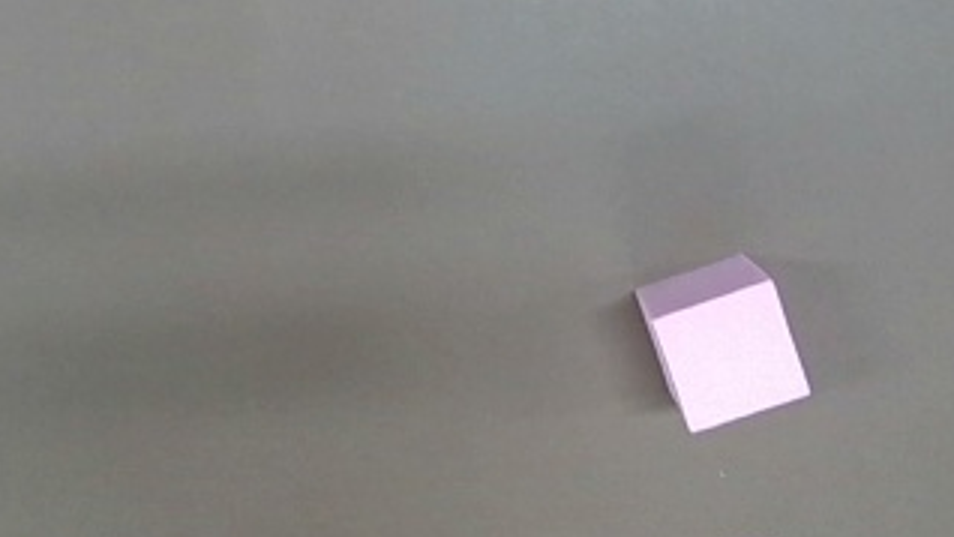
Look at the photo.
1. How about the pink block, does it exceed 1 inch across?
Yep
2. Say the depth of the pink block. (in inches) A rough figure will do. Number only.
22
